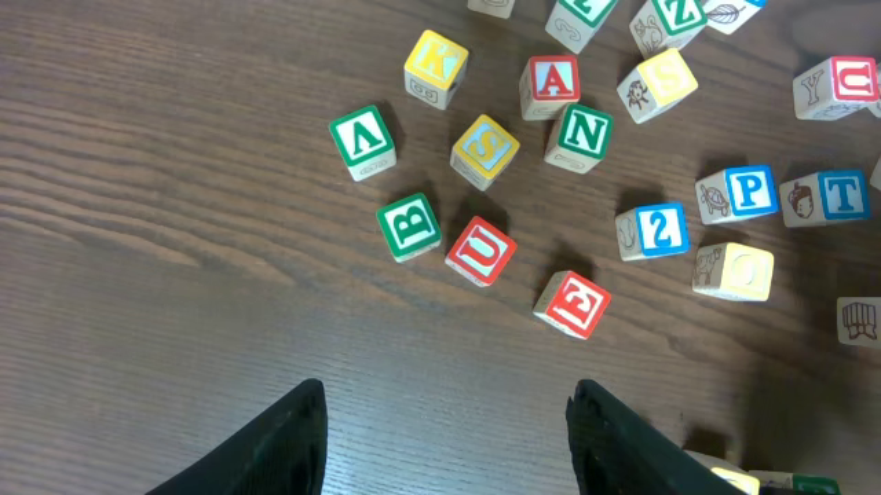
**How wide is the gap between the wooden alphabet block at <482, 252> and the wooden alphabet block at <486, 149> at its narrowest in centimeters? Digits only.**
2.0

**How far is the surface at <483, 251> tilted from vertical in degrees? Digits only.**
89

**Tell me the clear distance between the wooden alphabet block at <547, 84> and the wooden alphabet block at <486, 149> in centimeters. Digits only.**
2.5

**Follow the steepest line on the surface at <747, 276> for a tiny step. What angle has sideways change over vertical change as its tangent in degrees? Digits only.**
88

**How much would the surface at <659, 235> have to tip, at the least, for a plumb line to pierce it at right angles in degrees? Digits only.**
1

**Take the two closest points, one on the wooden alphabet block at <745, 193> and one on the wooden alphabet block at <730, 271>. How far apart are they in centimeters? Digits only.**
1.4

